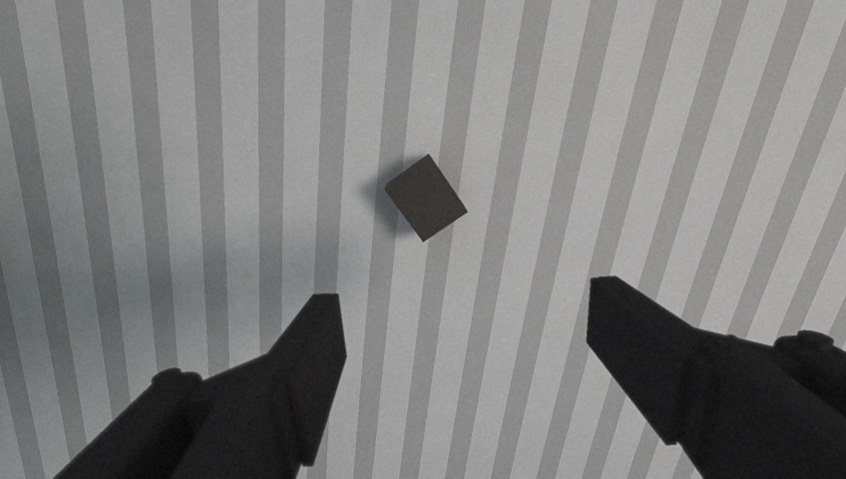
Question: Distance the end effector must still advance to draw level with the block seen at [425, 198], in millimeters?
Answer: 92 millimeters

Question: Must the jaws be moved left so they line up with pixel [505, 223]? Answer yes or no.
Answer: no

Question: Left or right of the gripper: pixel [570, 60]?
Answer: right

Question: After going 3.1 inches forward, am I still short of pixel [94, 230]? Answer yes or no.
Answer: yes

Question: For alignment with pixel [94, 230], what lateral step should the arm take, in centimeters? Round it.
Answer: 20 centimeters to the left

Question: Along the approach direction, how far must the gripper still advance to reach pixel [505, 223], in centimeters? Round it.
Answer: 11 centimeters

